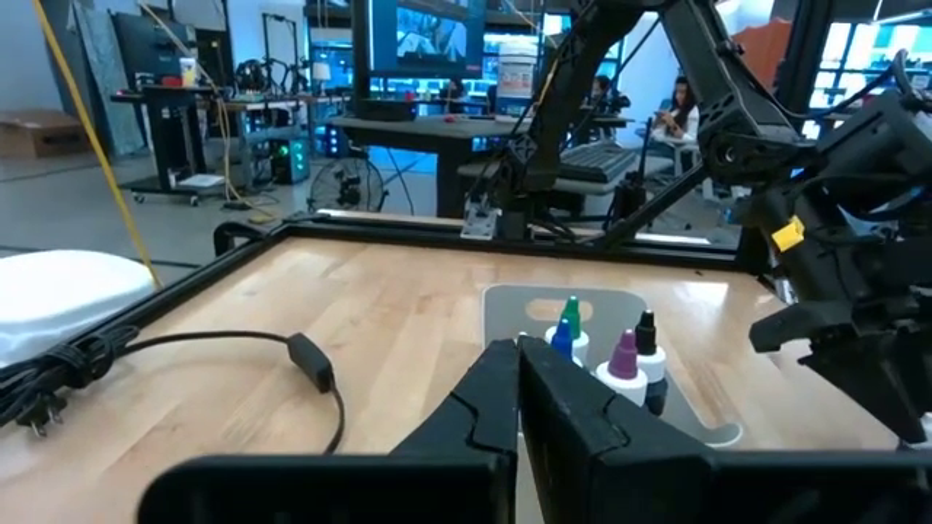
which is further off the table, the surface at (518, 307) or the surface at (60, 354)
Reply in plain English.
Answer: Of the surface at (518, 307) and the surface at (60, 354), the surface at (518, 307) is higher.
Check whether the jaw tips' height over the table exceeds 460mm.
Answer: No
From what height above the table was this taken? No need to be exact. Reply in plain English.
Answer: The camera is 253mm above the table.
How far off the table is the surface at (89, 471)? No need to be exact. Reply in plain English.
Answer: Relative to the table, the height of the surface at (89, 471) is 0mm.
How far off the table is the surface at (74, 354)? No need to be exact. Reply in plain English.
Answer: Relative to the table, the height of the surface at (74, 354) is 38mm.
